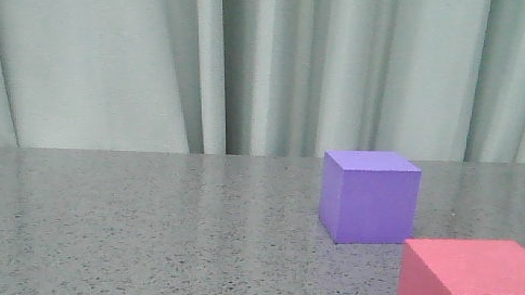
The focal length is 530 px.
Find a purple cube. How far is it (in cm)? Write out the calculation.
Pixel: (369, 192)
Edge pixels: (321, 196), (417, 196)
Span in pixels = 417 - 321 = 96 px
Physical span: about 7.8 cm
Depth = focal length * physical span / span in pixels = 530 * 7.8 / 96 = 43.1 cm
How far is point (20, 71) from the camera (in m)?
0.61
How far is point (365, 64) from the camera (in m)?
0.65
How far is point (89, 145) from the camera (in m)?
0.64
